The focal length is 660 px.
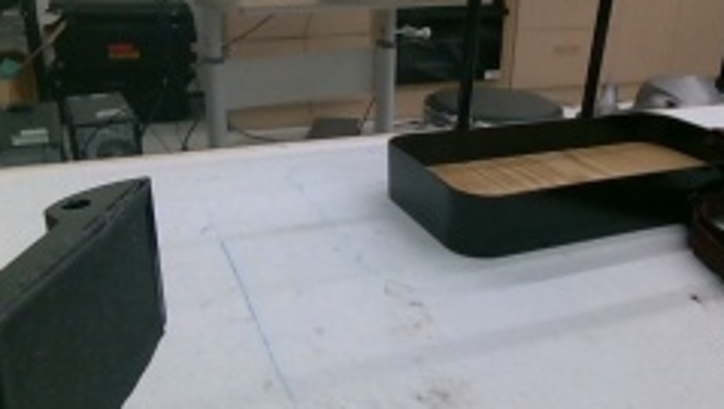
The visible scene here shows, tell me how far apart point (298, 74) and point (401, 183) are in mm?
1723

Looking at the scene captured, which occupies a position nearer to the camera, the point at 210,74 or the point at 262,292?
the point at 262,292

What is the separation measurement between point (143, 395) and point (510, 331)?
0.413 feet

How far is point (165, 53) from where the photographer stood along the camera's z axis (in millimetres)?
2602

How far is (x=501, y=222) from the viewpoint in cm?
28.7

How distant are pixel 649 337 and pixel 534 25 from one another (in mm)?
2778

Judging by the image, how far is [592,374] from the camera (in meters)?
0.218

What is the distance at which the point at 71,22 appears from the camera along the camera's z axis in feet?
8.136

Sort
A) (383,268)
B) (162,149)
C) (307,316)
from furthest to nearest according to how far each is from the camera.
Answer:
(162,149) > (383,268) > (307,316)

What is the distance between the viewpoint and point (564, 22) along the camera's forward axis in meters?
2.843

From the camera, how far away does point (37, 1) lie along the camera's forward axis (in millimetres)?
2760

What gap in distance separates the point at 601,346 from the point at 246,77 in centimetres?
177.5

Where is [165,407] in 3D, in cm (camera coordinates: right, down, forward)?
(-5.8, 6.0, 19.9)

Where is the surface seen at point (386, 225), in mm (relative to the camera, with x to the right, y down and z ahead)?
(12, 10, 323)

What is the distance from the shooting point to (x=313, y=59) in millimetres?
2009

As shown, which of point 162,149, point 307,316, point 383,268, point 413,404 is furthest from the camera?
point 162,149

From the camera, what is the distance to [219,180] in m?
0.377

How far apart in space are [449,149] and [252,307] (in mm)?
169

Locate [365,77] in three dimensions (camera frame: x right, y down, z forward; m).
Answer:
(0.011, -0.418, 2.134)

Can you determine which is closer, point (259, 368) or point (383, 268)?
point (259, 368)

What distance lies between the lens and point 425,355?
0.739ft

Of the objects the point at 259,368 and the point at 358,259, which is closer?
the point at 259,368

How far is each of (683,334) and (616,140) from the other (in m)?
0.204
